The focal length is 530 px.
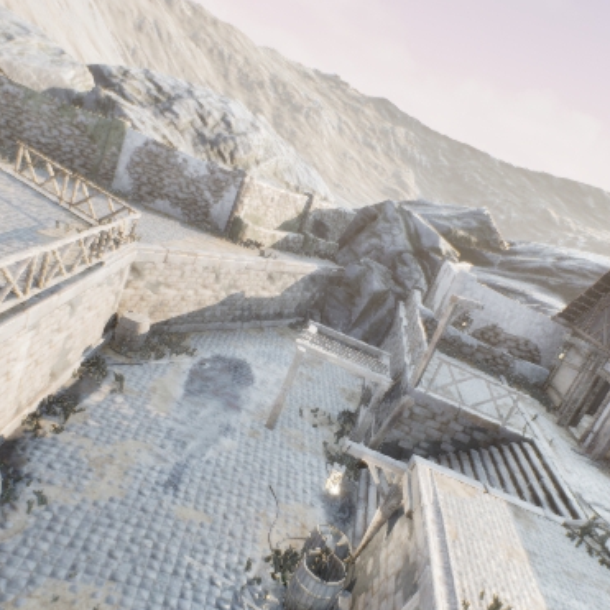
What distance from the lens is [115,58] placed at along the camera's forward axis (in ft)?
278

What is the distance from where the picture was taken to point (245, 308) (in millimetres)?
24624

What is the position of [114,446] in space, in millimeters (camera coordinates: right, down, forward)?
(-4691, 3540, 13098)

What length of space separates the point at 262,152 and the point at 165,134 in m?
8.50

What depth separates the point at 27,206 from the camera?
1798cm

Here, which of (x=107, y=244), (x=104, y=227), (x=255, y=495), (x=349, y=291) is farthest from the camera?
(x=349, y=291)

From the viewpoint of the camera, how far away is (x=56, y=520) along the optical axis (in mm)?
10263

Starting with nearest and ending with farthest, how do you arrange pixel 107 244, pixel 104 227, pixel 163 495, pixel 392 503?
1. pixel 392 503
2. pixel 163 495
3. pixel 104 227
4. pixel 107 244

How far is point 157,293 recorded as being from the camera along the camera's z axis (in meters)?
19.7

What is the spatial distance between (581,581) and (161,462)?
9615mm

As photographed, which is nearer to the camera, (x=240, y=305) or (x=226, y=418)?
(x=226, y=418)

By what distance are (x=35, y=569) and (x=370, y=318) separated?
21469 millimetres

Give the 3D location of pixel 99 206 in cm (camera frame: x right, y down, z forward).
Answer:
(-817, -387, 2201)

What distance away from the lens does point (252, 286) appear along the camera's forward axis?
24288mm

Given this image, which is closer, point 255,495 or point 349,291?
point 255,495

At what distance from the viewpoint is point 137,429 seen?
14.1m

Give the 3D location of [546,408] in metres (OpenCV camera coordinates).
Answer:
(9.14, 3.93, 19.08)

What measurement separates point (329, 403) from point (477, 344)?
6.70 meters

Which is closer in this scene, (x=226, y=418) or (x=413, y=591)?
(x=413, y=591)

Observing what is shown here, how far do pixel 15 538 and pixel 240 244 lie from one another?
683 inches

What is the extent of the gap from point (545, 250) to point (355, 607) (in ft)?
111

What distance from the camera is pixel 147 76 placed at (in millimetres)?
35441

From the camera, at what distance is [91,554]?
9759 mm
